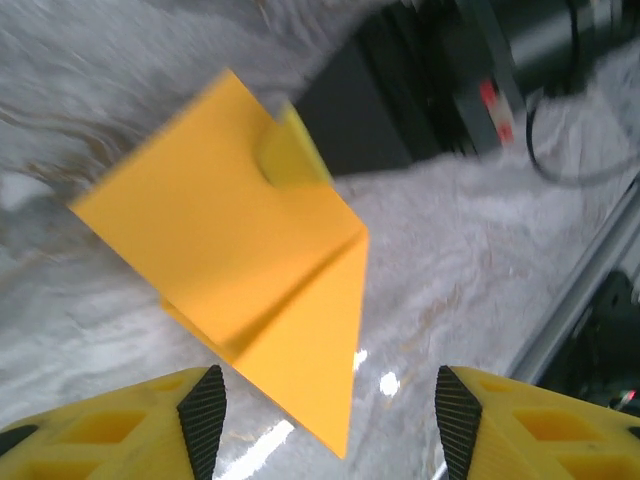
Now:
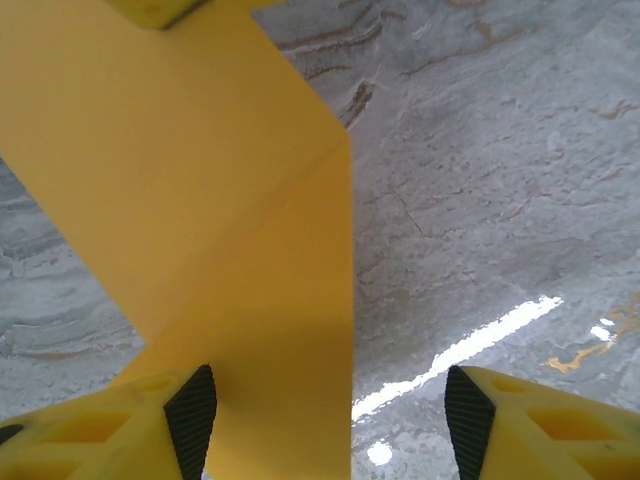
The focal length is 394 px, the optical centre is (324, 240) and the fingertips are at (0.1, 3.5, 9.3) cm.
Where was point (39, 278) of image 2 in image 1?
[107, 340]
